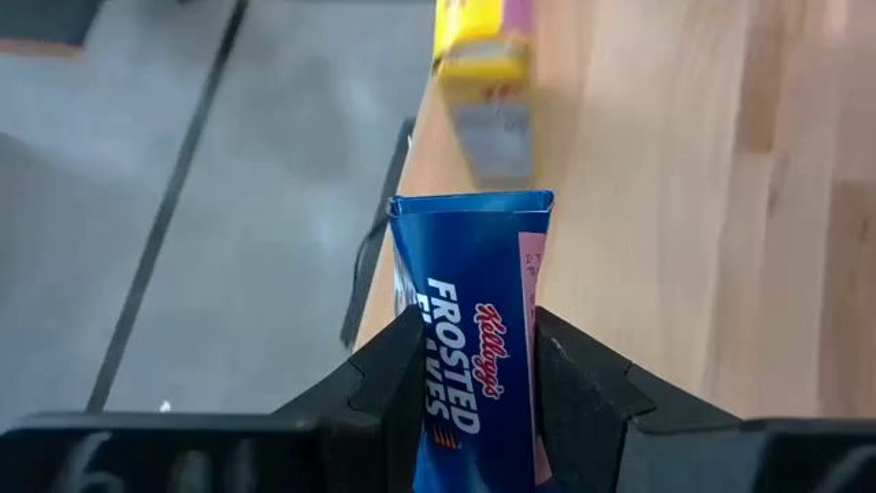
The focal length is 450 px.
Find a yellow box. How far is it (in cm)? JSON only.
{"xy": [482, 55], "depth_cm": 16.7}
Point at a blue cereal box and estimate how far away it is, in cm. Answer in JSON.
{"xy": [470, 237], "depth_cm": 8.6}
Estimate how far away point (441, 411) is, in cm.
9.0
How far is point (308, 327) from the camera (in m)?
1.395
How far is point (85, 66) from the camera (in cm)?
197.5
